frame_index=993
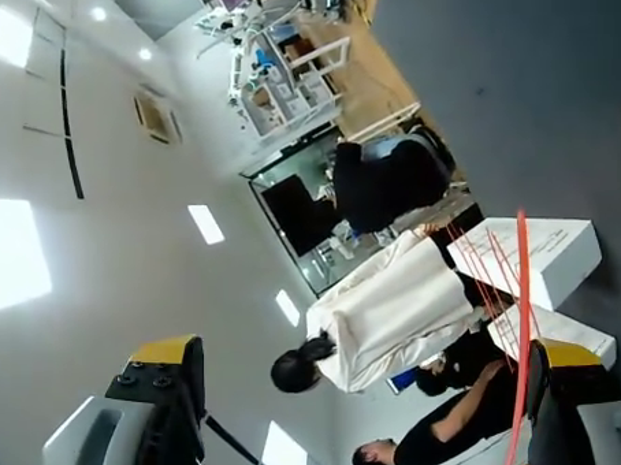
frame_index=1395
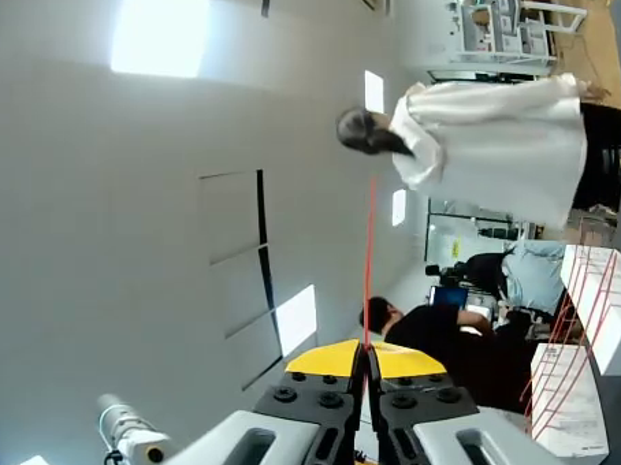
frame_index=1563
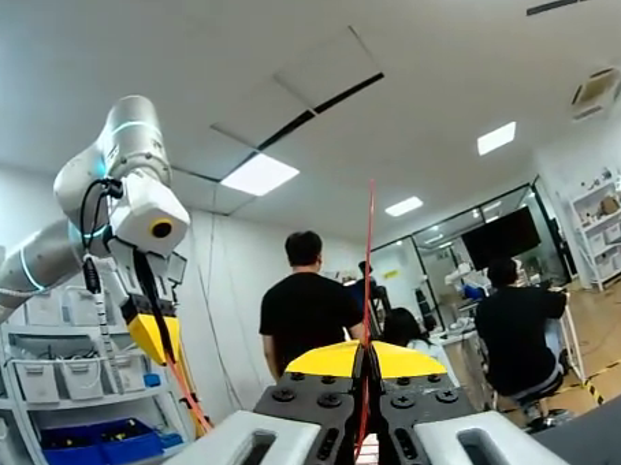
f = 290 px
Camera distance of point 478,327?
1.39m

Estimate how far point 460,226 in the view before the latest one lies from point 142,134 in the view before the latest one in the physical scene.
5.46m

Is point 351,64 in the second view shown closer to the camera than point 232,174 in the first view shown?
yes

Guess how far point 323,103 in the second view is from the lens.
2.64m

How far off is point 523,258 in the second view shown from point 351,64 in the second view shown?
2.83m

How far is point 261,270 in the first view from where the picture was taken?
4.76m

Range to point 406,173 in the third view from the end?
1.46m

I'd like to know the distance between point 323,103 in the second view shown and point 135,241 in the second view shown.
2.10m

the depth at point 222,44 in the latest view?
1.32m

